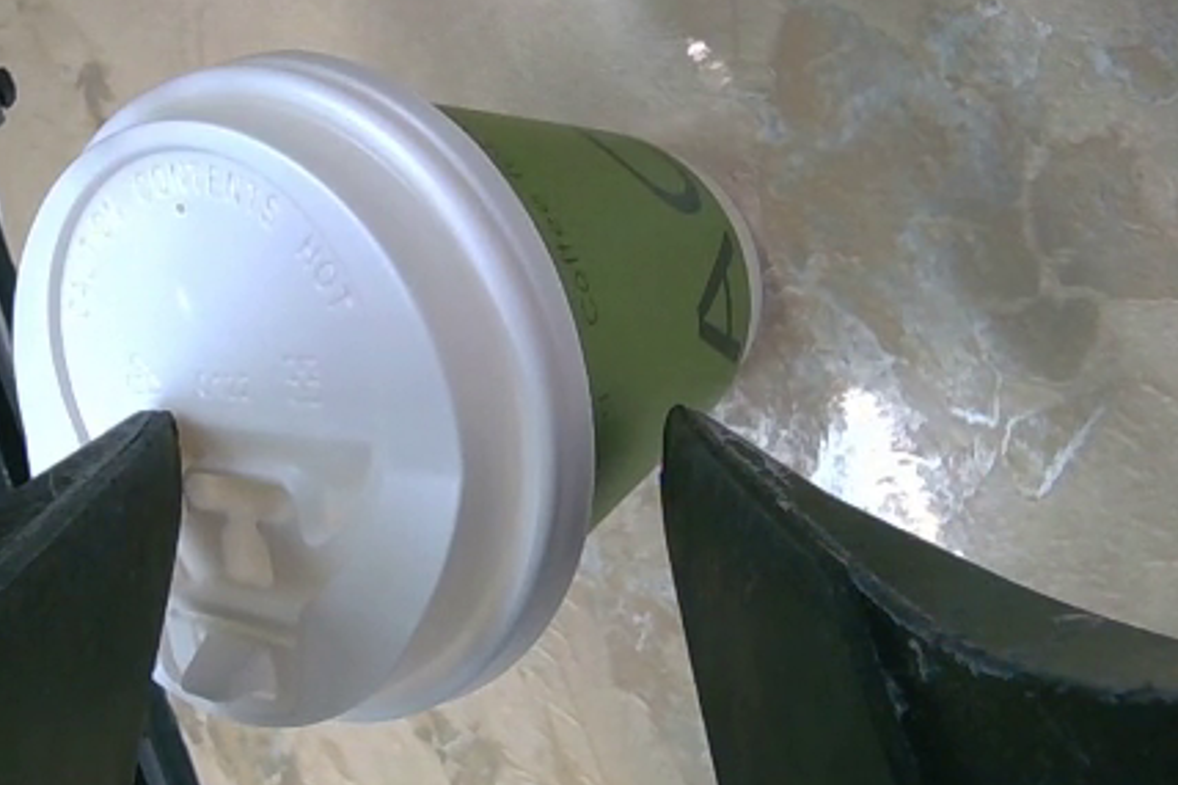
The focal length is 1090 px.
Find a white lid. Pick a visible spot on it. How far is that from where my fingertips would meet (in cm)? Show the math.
Where the fingertips would meet: at (424, 434), depth ≈ 14.9 cm
White lid: at (282, 257), depth ≈ 12.3 cm
Ahead = object depth − fingertip depth = 12.3 − 14.9 = -2.6 cm
Right of the fingertips ≈ -1.6 cm
Down from the fingertips ≈ -2.3 cm
Total distance = √(ahead² + right² + down²) = √((-2.6)² + (-1.6)² + (-2.3)²) = 3.8 cm
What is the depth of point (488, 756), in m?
0.28
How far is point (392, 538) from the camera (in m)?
0.12
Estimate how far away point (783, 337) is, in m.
0.22
